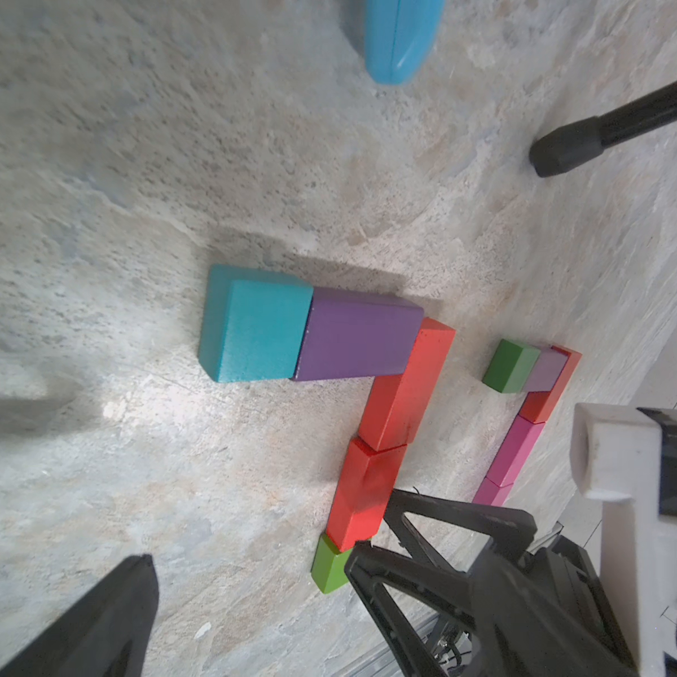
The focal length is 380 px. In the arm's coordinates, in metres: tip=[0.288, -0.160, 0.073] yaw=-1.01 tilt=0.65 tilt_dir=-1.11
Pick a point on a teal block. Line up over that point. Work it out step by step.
Teal block: at (257, 302)
Going straight down, the gripper lands at: (218, 432)
Gap right in the picture: about 0.012 m
Gap up in the picture: about 0.049 m
Picture right, in the arm's axes = (cos(yaw), sin(yaw)) = (cos(-1.01), sin(-1.01)) = (0.532, -0.847)
Picture up, in the arm's axes = (-sin(yaw), cos(yaw)) = (0.847, 0.532)
Move = gap right * picture right + gap up * picture up = 0.012 * (0.532, -0.847) + 0.049 * (0.847, 0.532) = (0.048, 0.016) m
New position = tip + move = (0.288, -0.160) + (0.048, 0.016) = (0.336, -0.144) m
Distance to move = sqrt(0.048^2 + 0.016^2) = 0.051 m
Already lined up (within 0.02 m)? 0.051 >= 0.02, so no
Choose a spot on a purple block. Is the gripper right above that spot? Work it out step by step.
Purple block: at (362, 328)
Going straight down, the gripper lands at: (218, 432)
Gap right in the picture: about 0.052 m
Gap up in the picture: about 0.030 m
Picture right, in the arm's axes = (cos(yaw), sin(yaw)) = (cos(-1.01), sin(-1.01)) = (0.532, -0.847)
Picture up, in the arm's axes = (-sin(yaw), cos(yaw)) = (0.847, 0.532)
Move = gap right * picture right + gap up * picture up = 0.052 * (0.532, -0.847) + 0.030 * (0.847, 0.532) = (0.053, -0.028) m
New position = tip + move = (0.288, -0.160) + (0.053, -0.028) = (0.341, -0.188) m
Distance to move = sqrt(0.053^2 + (-0.028)^2) = 0.060 m
Lined up (within 0.02 m)? 0.060 >= 0.02, so no
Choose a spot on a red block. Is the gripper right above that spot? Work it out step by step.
Red block: at (400, 396)
Going straight down, the gripper lands at: (218, 432)
Gap right in the picture: about 0.079 m
Gap up in the picture: about -0.010 m (measured in the arm's xy plane; from this camera angle, the point appears above the landing spot)
Picture right, in the arm's axes = (cos(yaw), sin(yaw)) = (cos(-1.01), sin(-1.01)) = (0.532, -0.847)
Picture up, in the arm's axes = (-sin(yaw), cos(yaw)) = (0.847, 0.532)
Move = gap right * picture right + gap up * picture up = 0.079 * (0.532, -0.847) + (-0.010) * (0.847, 0.532) = (0.034, -0.072) m
New position = tip + move = (0.288, -0.160) + (0.034, -0.072) = (0.322, -0.232) m
Distance to move = sqrt(0.034^2 + (-0.072)^2) = 0.080 m
Lined up (within 0.02 m)? 0.080 >= 0.02, so no
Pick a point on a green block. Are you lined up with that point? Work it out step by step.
Green block: at (517, 356)
Going straight down, the gripper lands at: (218, 432)
Gap right in the picture: about 0.183 m
Gap up in the picture: about -0.028 m (measured in the arm's xy plane; from this camera angle, the point appears above the landing spot)
Picture right, in the arm's axes = (cos(yaw), sin(yaw)) = (cos(-1.01), sin(-1.01)) = (0.532, -0.847)
Picture up, in the arm's axes = (-sin(yaw), cos(yaw)) = (0.847, 0.532)
Move = gap right * picture right + gap up * picture up = 0.183 * (0.532, -0.847) + (-0.028) * (0.847, 0.532) = (0.074, -0.170) m
New position = tip + move = (0.288, -0.160) + (0.074, -0.170) = (0.362, -0.330) m
Distance to move = sqrt(0.074^2 + (-0.170)^2) = 0.185 m
Lined up (within 0.02 m)? 0.185 >= 0.02, so no
